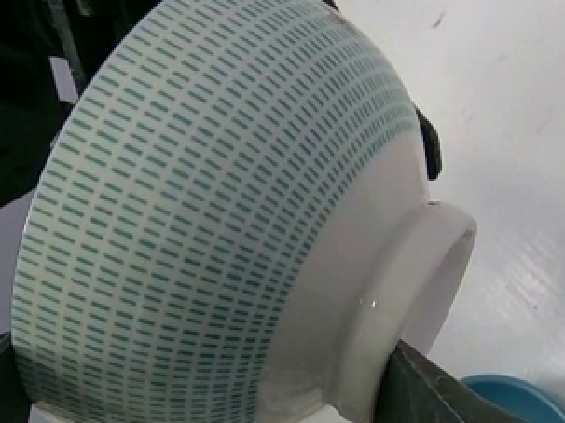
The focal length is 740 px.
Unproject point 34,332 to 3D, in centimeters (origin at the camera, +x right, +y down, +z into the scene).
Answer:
(-4.3, 2.1, 12.4)

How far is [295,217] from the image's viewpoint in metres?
0.125

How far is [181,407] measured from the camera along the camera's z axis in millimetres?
130

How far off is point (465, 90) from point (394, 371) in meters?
0.386

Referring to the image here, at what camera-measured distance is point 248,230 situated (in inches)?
4.78

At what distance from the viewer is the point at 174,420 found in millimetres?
132

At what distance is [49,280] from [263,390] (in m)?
0.044

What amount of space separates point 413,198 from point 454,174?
1.136ft

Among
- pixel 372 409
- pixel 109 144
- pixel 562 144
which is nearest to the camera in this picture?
pixel 109 144

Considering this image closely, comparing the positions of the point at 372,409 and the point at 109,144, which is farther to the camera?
the point at 372,409

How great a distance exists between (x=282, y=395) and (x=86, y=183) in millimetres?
55

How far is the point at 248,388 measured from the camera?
0.436 ft

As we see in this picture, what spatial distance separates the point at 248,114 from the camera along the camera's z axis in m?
0.122

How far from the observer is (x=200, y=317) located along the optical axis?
122mm

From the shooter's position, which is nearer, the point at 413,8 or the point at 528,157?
the point at 528,157

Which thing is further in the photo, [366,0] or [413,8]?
[366,0]

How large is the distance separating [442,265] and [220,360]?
0.159ft

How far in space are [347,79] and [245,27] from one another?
20mm

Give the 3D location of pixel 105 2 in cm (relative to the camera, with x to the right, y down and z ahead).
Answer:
(-4.9, -5.8, 20.4)

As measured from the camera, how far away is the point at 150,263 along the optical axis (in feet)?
0.386

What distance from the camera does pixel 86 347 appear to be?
0.402 ft

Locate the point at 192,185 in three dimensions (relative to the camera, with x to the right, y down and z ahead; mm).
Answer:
(-14, -4, 118)

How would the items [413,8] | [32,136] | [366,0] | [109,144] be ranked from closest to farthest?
[109,144] < [32,136] < [413,8] < [366,0]
